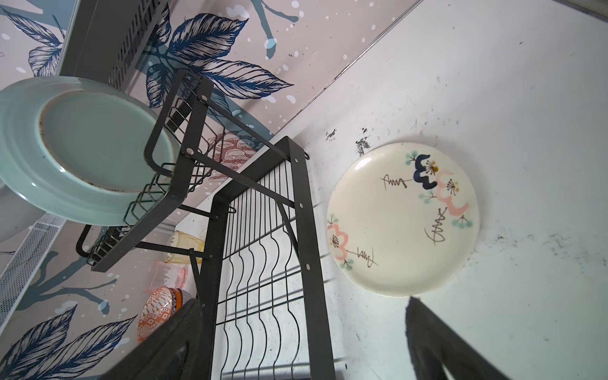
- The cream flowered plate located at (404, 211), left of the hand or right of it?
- right
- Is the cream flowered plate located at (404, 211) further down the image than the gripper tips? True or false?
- false
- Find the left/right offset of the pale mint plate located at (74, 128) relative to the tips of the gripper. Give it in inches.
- 10 in to the left
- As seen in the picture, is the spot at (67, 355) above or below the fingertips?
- below
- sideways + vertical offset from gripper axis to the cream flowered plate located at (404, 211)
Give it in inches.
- 6 in to the right and 3 in down
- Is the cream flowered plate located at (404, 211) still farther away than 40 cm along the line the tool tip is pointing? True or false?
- false
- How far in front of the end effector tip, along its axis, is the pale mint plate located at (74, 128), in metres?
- about 0.18 m
